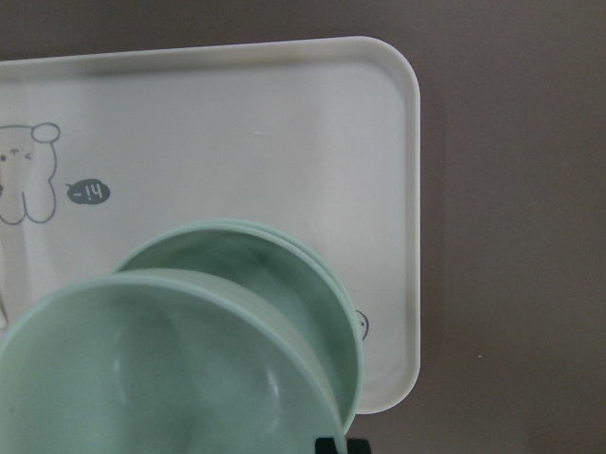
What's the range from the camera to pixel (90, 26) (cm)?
26.1cm
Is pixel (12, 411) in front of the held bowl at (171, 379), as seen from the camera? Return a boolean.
true
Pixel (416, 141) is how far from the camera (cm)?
25.1cm
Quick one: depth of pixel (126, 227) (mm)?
277mm
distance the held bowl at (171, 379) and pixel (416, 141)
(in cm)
18.0cm
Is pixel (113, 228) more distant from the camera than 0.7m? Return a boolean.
false
